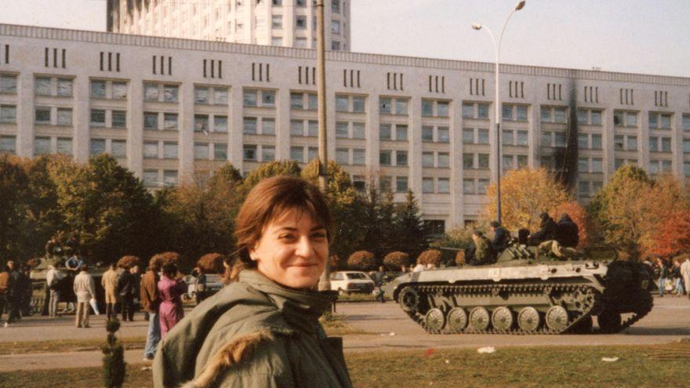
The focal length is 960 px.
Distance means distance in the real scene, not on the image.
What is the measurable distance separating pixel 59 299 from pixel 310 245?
3297 cm

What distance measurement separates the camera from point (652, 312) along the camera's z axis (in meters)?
30.3

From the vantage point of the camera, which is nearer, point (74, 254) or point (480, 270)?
point (480, 270)

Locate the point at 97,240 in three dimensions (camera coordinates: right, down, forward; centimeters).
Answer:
(-1750, 327, 6825)

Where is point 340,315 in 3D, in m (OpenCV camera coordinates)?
(-0.14, 3.82, 30.34)

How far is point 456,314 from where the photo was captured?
899 inches

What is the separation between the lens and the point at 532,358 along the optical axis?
15.1 metres

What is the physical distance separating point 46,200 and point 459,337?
52805 millimetres

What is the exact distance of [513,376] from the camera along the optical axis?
42.2 ft

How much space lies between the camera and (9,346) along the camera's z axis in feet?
62.5

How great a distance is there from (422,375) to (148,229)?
200 feet

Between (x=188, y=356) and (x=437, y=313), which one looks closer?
(x=188, y=356)

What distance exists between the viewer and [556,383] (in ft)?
39.7

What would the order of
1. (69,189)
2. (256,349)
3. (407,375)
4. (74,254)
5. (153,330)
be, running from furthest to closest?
(69,189) → (74,254) → (153,330) → (407,375) → (256,349)

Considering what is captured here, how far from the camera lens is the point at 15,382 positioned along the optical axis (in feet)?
41.9

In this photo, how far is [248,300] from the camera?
2.86 m

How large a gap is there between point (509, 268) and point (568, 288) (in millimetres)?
1451

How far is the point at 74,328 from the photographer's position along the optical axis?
83.4ft

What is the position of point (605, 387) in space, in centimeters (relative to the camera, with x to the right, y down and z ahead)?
(316, 235, 1170)

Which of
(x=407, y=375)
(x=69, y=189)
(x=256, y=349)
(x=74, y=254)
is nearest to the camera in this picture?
(x=256, y=349)

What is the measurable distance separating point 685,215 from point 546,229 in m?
59.8

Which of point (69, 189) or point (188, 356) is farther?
point (69, 189)

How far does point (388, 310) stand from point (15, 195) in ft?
126
